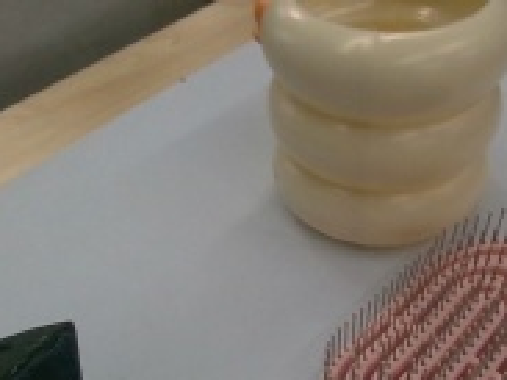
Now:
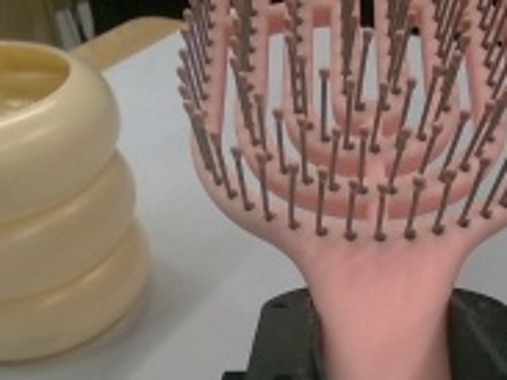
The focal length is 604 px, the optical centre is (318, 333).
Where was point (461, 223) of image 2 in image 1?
moved
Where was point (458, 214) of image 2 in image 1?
moved
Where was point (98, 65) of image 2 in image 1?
out of view
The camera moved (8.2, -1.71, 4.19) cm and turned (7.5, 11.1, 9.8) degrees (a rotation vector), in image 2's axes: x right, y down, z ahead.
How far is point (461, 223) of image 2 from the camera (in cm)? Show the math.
Match in image 1: it moved, so can't triangulate
Depth by eye ~ 9.5 cm
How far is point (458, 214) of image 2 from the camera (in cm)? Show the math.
Match in image 1: it moved, so can't triangulate
Depth by eye ~ 9.6 cm
